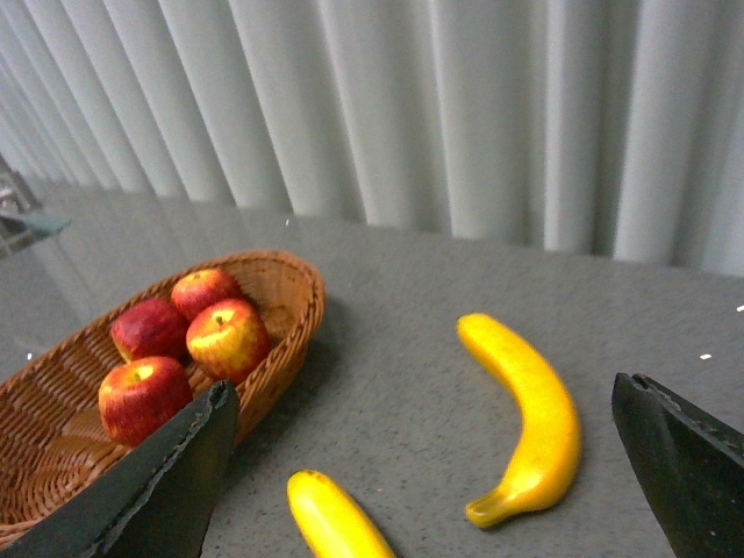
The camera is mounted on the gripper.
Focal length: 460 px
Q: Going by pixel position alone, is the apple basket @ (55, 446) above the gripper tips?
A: no
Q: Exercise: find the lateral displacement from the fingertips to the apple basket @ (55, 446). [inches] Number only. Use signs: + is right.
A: -12
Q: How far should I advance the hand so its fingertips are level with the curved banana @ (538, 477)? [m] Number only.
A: 0.11
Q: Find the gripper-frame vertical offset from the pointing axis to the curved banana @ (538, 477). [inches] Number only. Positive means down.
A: 7
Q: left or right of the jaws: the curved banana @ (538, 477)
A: right
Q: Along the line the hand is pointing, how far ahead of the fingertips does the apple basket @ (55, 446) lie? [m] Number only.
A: 0.20
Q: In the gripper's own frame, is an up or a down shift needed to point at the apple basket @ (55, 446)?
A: down
